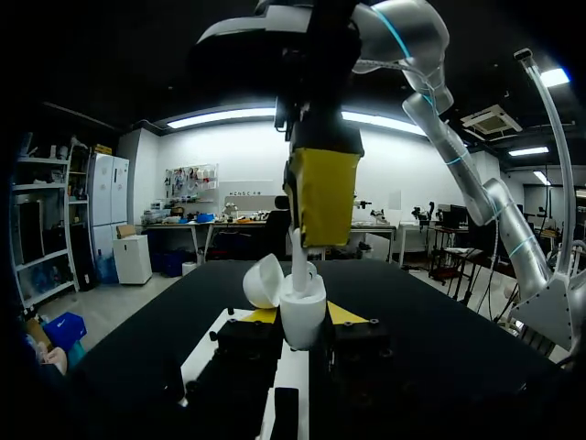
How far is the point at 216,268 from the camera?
589 millimetres

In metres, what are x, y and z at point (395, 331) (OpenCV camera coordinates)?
(0.150, 0.170, 0.270)

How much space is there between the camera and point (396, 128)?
120.64 inches

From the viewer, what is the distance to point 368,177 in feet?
10.192

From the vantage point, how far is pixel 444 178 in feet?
10.562

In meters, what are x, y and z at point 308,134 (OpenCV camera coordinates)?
(0.001, -0.035, 0.064)

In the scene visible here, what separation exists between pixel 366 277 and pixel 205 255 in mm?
2501

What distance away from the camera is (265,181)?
300.3 cm

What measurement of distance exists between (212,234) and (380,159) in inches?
121.84

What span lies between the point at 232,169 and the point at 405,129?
10.098ft

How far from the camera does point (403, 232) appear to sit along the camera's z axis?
8.801 ft

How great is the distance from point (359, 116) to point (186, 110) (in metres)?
2.897

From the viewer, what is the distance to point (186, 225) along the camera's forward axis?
240.7 cm

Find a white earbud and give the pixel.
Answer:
(299, 258)

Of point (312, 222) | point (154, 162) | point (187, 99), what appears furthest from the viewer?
point (154, 162)

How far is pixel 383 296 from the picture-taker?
0.406 m

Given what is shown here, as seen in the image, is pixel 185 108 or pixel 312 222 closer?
pixel 312 222

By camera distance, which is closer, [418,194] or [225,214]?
[225,214]
